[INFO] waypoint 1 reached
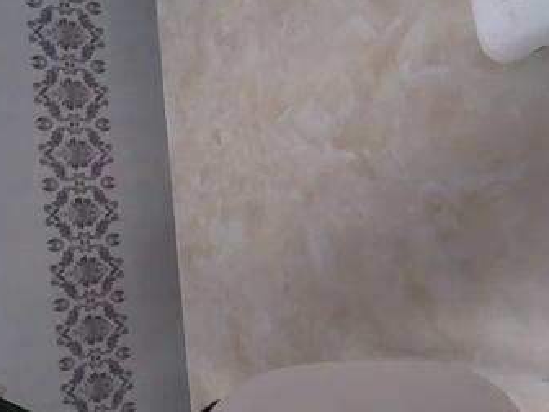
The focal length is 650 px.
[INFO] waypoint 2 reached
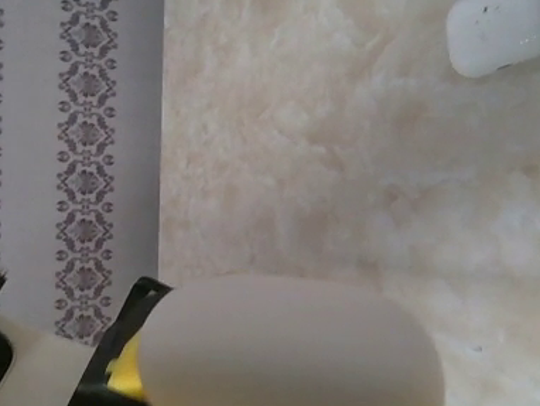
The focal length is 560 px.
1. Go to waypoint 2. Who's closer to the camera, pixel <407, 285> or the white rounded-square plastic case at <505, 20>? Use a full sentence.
Of pixel <407, 285> and the white rounded-square plastic case at <505, 20>, the shallower in depth is the white rounded-square plastic case at <505, 20>.
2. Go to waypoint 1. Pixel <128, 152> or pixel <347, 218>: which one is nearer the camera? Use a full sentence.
Of pixel <347, 218> and pixel <128, 152>, the one nearer the lens is pixel <347, 218>.
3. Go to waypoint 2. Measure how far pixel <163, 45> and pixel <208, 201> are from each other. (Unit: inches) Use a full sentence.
The direct distance between pixel <163, 45> and pixel <208, 201> works out to 11.0 in.
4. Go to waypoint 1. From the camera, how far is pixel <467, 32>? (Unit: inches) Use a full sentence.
The z-distance from the camera to pixel <467, 32> is 12.6 in.
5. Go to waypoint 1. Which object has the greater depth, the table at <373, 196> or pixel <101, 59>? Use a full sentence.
Seen from the camera, of the table at <373, 196> and pixel <101, 59> the further one is pixel <101, 59>.
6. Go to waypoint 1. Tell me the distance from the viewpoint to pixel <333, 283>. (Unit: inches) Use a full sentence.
Along the camera's viewing axis, pixel <333, 283> is 17.2 in out.
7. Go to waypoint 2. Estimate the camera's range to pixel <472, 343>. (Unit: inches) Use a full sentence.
The camera is separated from pixel <472, 343> by 12.4 in.
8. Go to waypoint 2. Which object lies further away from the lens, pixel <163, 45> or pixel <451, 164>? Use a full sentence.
Of pixel <163, 45> and pixel <451, 164>, the one with the larger depth is pixel <163, 45>.
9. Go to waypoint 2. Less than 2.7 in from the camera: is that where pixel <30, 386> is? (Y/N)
N
